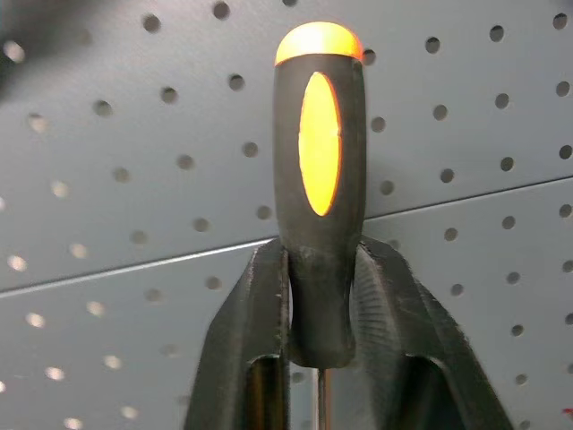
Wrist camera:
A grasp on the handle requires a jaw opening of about 2.2 cm.
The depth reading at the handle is 8.2 cm.
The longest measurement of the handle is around 8.6 cm.
